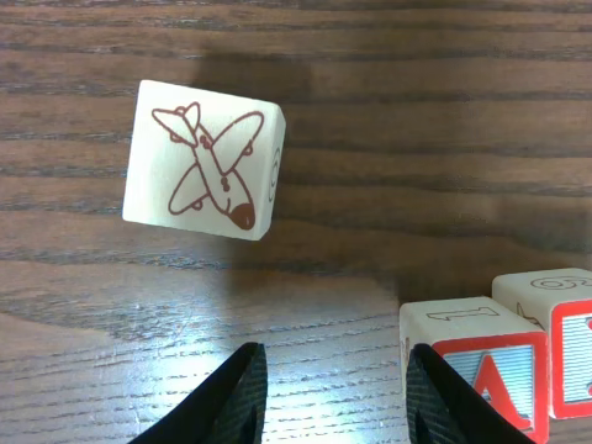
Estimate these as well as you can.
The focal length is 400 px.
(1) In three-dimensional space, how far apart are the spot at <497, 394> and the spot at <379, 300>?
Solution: ~4 centimetres
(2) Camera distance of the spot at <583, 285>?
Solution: ~10 centimetres
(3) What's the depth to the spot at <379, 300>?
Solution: ~12 centimetres
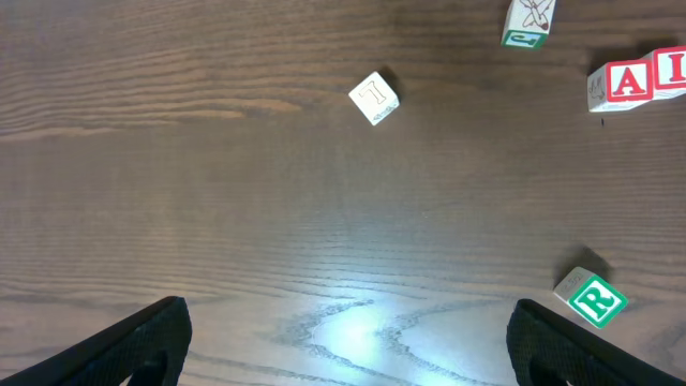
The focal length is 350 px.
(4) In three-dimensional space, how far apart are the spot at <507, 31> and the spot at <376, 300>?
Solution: ~25 centimetres
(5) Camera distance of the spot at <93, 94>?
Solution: ~38 centimetres
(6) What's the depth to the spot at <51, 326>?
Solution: ~39 centimetres
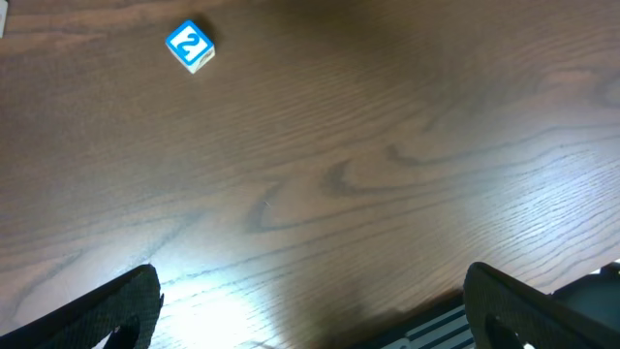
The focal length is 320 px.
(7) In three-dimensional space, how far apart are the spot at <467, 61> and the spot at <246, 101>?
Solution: ~26 centimetres
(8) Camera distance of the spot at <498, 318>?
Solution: ~8 centimetres
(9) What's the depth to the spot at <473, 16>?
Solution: ~37 centimetres
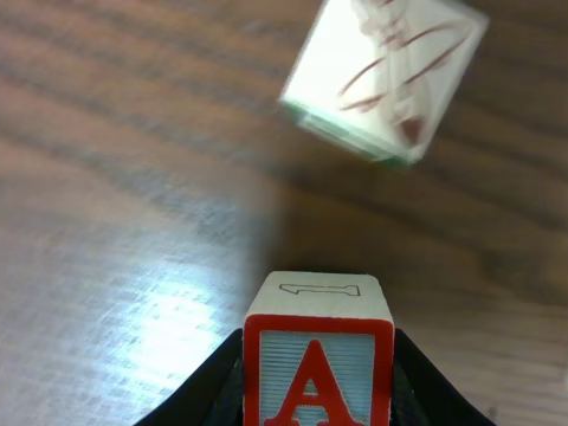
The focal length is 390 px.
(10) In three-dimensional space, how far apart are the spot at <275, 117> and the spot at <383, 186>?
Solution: ~3 centimetres
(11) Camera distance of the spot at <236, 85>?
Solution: ~10 centimetres
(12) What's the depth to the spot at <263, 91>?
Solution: ~10 centimetres
